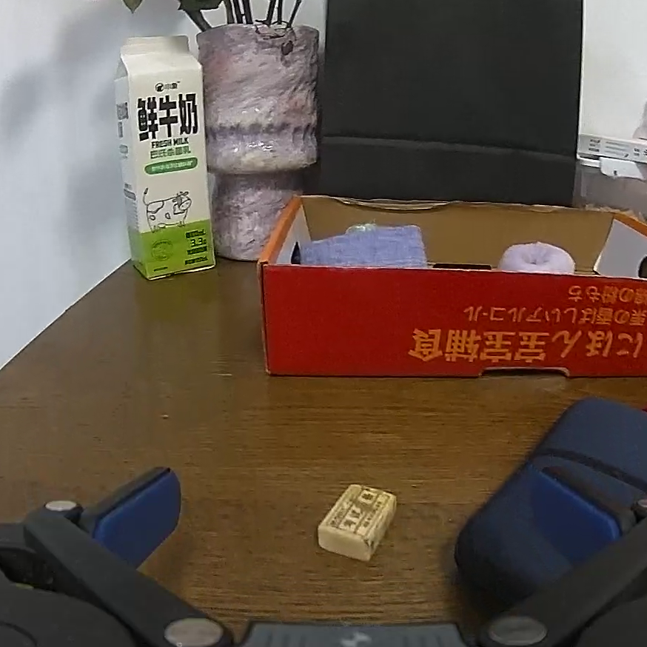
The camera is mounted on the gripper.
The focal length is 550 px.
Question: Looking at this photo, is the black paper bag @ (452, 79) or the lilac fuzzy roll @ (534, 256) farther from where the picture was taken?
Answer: the black paper bag

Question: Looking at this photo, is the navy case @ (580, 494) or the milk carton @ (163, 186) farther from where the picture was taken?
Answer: the milk carton

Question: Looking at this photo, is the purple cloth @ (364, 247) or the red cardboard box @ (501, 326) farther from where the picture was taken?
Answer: the purple cloth

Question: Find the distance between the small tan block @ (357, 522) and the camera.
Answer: 20.7 centimeters

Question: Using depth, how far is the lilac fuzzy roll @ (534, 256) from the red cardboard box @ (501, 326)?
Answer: 10.3 centimeters

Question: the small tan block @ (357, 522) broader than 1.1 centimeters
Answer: yes

